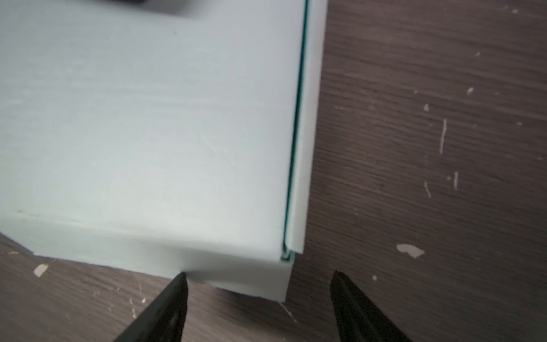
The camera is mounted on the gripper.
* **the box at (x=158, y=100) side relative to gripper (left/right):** Left
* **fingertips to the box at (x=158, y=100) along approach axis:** 1.5 centimetres
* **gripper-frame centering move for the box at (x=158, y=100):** 3.8 centimetres to the left; 7.8 centimetres up
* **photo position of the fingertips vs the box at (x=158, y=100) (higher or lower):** Lower
